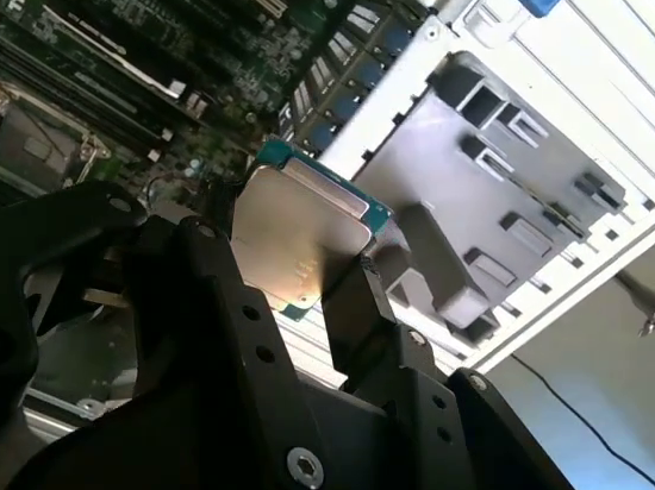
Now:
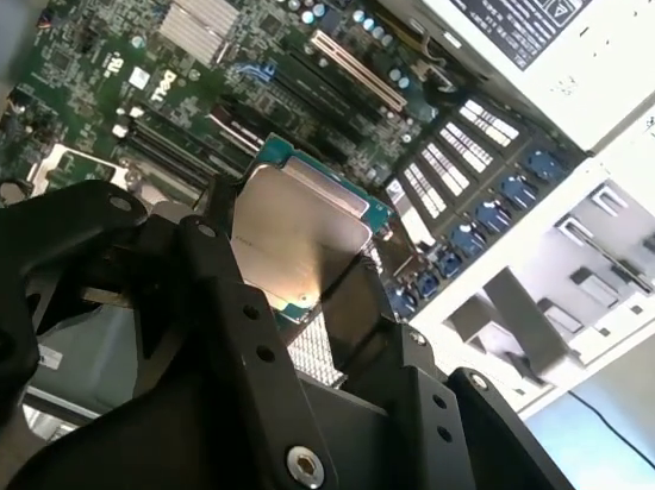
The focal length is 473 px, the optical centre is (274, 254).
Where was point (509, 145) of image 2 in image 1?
[372, 30]
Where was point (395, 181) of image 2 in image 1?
[287, 105]
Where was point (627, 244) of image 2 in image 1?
[556, 183]
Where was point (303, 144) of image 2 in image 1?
[182, 61]
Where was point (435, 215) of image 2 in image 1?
[302, 122]
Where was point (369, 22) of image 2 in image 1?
out of view
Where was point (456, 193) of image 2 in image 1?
[323, 93]
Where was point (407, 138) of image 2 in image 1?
[298, 54]
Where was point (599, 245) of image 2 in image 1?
[524, 183]
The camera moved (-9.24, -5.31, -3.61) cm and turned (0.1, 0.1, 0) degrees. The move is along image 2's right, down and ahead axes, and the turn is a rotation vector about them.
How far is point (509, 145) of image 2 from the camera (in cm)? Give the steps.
Match in image 1: (372, 30)
Lens distortion: small
Without the rotation = (372, 30) rotated by (-0.1, -0.1, 0) degrees = (371, 31)
Disparity in x = 371 - 509 = -138 px
Pixels from centre = 371 - 274 = 97 px
Depth = (focal length * move right - pixels from centre * move ahead) / disparity = (473 * (-9.24) - 97 * (-3.61)) / (-138) = (-4370.52 - (-350.17)) / (-138) = -4020.35 / (-138) = 29.1 cm
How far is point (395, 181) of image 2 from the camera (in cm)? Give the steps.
Match in image 1: (287, 105)
Lens distortion: small
Without the rotation = (287, 105) rotated by (-0.1, -0.1, 0) degrees = (286, 106)
Disparity in x = 286 - 395 = -109 px
Pixels from centre = 286 - 274 = 12 px
Depth = (focal length * move right - pixels from centre * move ahead) / disparity = (473 * (-9.24) - 12 * (-3.61)) / (-109) = (-4370.52 - (-43.32)) / (-109) = -4327.2 / (-109) = 39.7 cm
